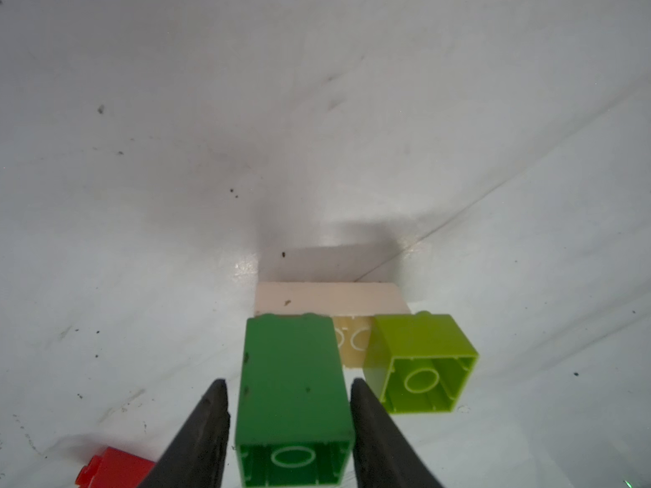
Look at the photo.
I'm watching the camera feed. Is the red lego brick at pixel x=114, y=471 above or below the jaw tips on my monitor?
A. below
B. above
A. below
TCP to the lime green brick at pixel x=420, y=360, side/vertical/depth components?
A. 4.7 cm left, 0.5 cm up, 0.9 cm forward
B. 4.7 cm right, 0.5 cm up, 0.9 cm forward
B. 4.7 cm right, 0.5 cm up, 0.9 cm forward
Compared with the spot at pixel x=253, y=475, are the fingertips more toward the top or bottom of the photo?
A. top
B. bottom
A. top
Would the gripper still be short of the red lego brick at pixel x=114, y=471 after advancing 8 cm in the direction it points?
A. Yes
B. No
B. No
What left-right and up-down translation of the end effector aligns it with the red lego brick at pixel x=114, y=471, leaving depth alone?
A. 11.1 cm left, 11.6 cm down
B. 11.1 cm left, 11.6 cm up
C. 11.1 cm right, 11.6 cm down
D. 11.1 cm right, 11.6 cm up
A. 11.1 cm left, 11.6 cm down
